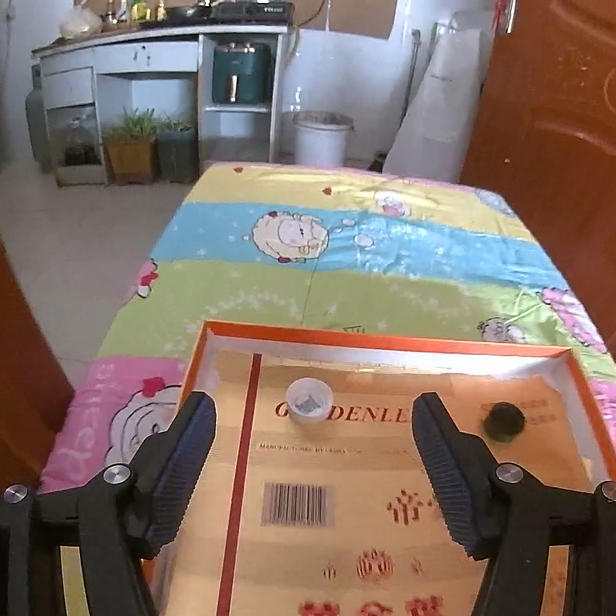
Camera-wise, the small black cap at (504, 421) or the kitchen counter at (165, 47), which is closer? the small black cap
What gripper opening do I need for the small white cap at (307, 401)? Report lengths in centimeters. approximately 3.1 centimeters
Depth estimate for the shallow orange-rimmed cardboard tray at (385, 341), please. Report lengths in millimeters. approximately 265 millimeters
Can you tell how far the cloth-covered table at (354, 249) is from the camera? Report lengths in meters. approximately 0.401 meters
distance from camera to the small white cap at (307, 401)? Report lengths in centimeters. approximately 24.0 centimeters
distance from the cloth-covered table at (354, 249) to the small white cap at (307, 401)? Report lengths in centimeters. approximately 20.6 centimeters
